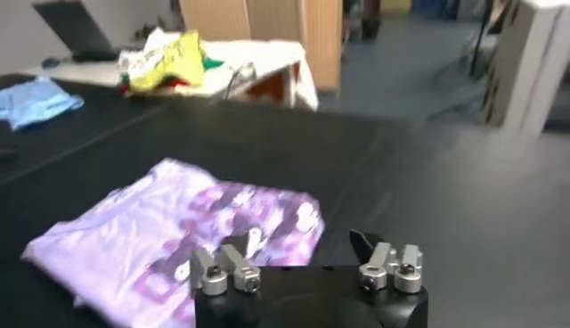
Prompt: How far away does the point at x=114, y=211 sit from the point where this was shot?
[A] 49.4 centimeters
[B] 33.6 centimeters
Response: [B]

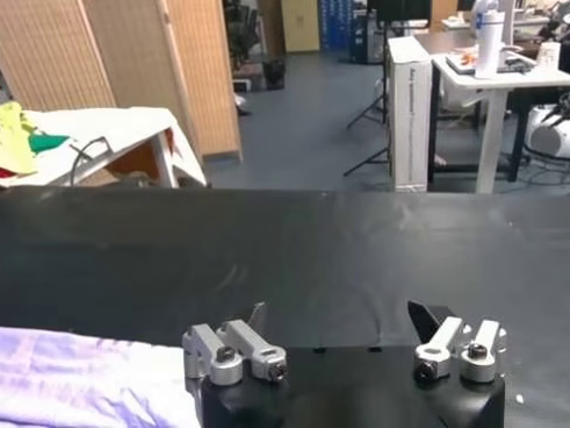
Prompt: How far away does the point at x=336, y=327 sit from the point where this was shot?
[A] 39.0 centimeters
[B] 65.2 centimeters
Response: [A]

